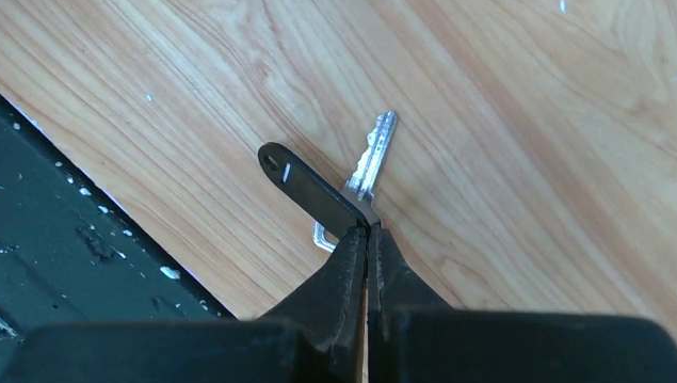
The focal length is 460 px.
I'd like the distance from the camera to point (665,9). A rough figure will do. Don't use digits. one hundred thirty-nine millimetres
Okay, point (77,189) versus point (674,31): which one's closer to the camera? point (674,31)
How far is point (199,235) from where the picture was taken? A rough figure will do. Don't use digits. one hundred seventy-three millimetres
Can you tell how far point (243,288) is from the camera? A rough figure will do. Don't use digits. one hundred seventy-seven millimetres
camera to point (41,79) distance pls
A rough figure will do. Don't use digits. one hundred sixty-three millimetres
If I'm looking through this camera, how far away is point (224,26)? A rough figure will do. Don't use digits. one hundred fifty-three millimetres
